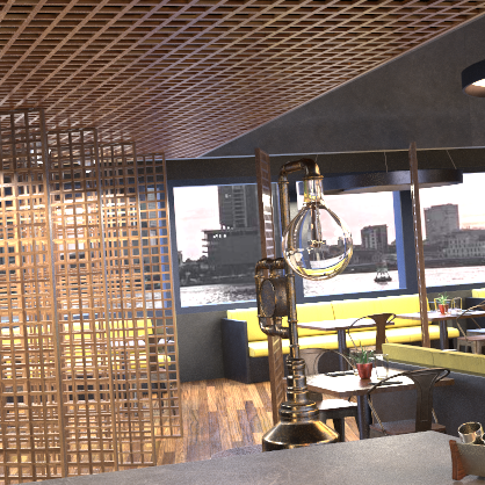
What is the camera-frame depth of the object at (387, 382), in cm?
714.4
